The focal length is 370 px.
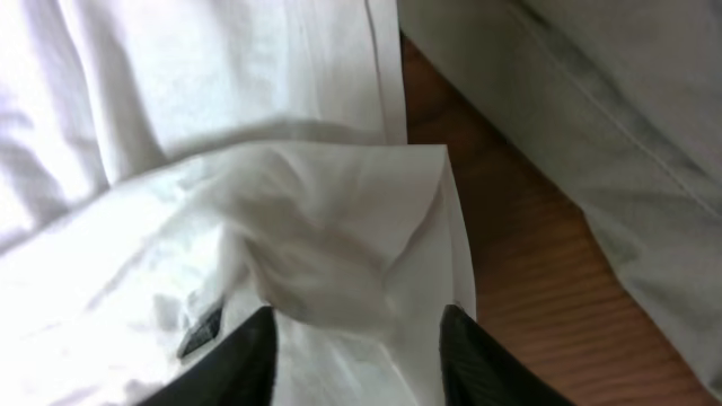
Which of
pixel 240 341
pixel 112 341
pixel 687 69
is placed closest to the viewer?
pixel 240 341

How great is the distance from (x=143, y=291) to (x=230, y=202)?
5.1cm

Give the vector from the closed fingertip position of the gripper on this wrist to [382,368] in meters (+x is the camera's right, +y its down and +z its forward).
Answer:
(0.009, 0.025, 0.035)

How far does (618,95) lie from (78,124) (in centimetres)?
20.7

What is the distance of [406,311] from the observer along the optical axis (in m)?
0.132

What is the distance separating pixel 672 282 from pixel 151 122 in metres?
0.200

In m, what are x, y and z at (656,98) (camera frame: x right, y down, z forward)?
(0.100, -0.034, 0.121)

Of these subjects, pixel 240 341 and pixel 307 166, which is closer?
pixel 240 341

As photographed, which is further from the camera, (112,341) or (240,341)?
(112,341)

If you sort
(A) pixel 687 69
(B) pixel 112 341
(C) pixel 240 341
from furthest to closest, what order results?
(B) pixel 112 341 → (A) pixel 687 69 → (C) pixel 240 341

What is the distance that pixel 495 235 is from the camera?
0.434 feet

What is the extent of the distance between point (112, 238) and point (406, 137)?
4.80 inches

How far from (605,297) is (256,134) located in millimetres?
141

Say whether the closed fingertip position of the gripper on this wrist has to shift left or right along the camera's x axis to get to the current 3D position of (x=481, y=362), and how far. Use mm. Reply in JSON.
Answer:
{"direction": "right", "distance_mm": 23}

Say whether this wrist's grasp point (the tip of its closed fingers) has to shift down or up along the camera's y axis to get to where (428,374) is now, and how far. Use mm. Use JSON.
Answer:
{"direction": "down", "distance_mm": 27}

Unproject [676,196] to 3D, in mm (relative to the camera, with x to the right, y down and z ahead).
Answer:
(107, -2, 122)

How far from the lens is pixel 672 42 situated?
0.119 m

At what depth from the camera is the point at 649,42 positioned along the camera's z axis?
0.120 metres

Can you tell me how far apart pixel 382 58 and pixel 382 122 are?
25 mm

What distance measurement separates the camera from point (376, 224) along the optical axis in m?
0.134

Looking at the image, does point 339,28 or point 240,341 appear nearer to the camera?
point 240,341

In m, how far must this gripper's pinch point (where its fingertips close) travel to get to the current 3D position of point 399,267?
0.044

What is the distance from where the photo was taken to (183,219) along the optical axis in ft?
0.462

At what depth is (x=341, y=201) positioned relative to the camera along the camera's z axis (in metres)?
0.135

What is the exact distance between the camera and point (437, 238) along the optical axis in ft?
0.434

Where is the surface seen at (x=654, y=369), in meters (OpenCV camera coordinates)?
(0.102, 0.058, 0.125)

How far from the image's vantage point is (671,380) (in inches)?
4.90
